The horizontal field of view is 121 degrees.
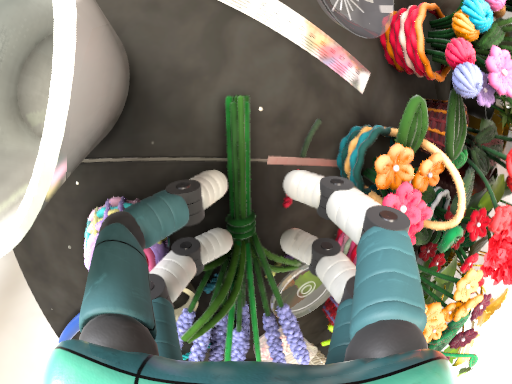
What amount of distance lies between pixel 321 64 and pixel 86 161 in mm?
163

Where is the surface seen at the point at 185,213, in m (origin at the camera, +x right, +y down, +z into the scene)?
(-0.029, 0.009, 0.097)

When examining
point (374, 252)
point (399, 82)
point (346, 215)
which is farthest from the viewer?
point (399, 82)

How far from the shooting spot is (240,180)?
0.464 ft

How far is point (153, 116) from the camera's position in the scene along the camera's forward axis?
121 millimetres

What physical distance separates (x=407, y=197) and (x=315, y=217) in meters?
0.087

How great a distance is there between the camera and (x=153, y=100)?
0.118m

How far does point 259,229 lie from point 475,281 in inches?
7.58

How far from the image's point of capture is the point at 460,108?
13.1 centimetres

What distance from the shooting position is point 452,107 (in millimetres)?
132

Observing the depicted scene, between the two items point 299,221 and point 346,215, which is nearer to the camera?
point 346,215

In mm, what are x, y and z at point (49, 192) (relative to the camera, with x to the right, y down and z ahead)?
(-38, 0, 33)

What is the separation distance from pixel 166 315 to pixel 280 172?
0.392 ft

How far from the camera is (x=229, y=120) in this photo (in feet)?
0.428

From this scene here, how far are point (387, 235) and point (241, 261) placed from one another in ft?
0.342

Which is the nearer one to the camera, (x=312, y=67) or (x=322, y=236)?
(x=312, y=67)

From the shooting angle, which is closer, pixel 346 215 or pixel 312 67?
pixel 346 215

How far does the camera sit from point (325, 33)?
5.44 inches

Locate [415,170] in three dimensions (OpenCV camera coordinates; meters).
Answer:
(0.117, -0.016, 0.150)

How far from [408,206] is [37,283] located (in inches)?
10.67

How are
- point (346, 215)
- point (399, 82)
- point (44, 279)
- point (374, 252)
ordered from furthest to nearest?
point (399, 82)
point (44, 279)
point (346, 215)
point (374, 252)

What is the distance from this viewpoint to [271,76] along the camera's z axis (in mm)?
139

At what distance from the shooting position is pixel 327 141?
0.176m
